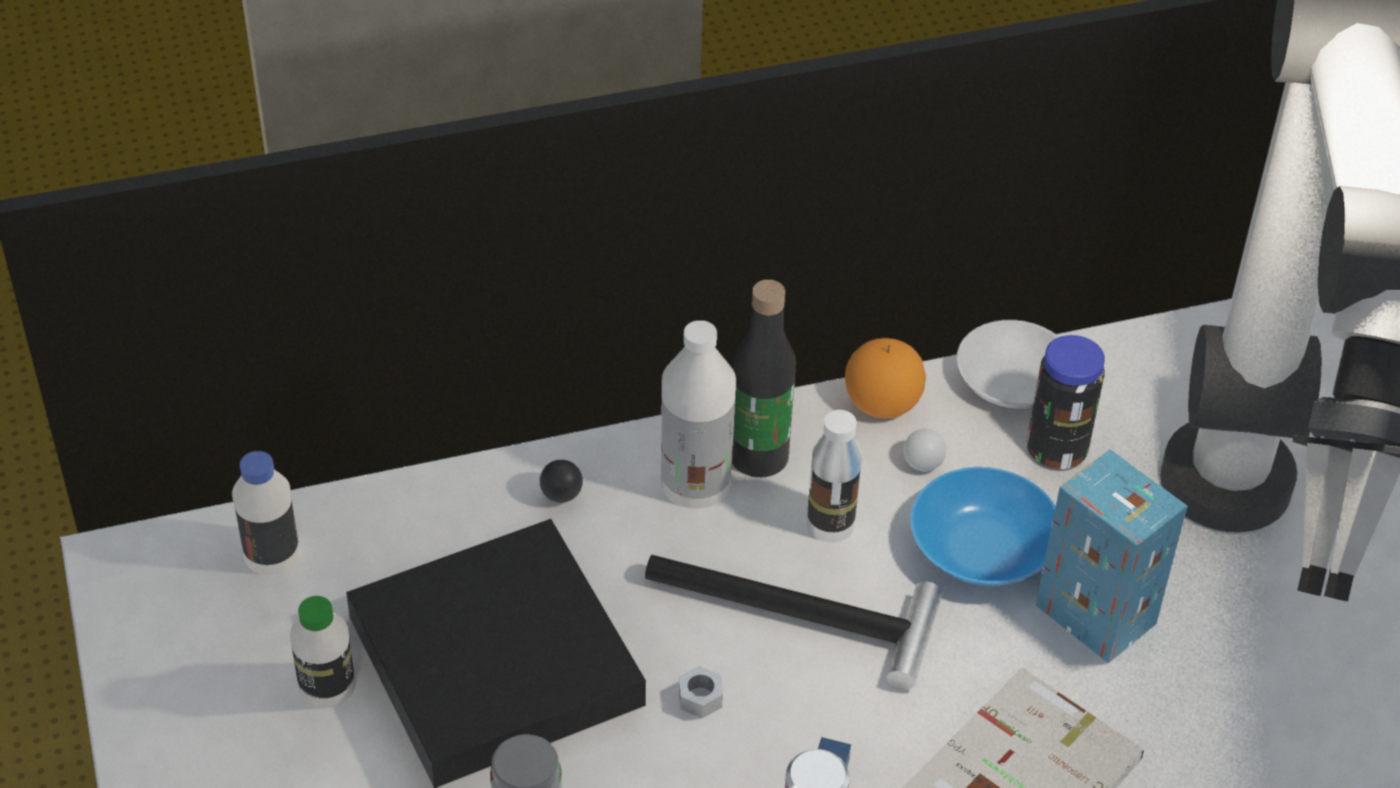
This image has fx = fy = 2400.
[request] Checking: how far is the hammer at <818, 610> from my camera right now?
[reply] ~2.24 meters
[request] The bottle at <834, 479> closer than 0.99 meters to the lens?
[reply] no
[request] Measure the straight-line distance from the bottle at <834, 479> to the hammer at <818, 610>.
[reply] ~0.12 meters
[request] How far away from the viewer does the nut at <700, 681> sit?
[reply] ~2.20 meters
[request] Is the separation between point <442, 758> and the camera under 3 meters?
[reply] yes
